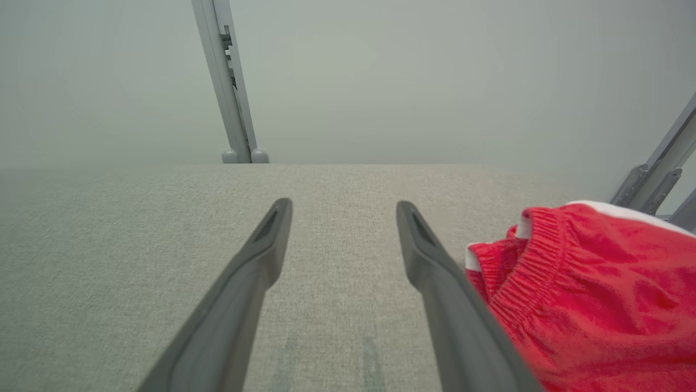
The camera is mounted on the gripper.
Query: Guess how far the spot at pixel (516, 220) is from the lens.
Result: Approx. 10.6 in.
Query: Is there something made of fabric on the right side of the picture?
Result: Yes, there is.
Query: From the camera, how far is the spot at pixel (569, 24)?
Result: Approx. 19.0 in.
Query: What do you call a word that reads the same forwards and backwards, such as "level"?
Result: A word like that is called a palindrome.
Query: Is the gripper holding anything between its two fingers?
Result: No, there is nothing between the gripper's fingers.
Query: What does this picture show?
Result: Two grey gripper fingers reach over a plain greyish surface, with a crumpled red and white garment on the right and a pale backdrop behind.
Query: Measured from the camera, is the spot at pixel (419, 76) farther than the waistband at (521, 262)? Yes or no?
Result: Yes.
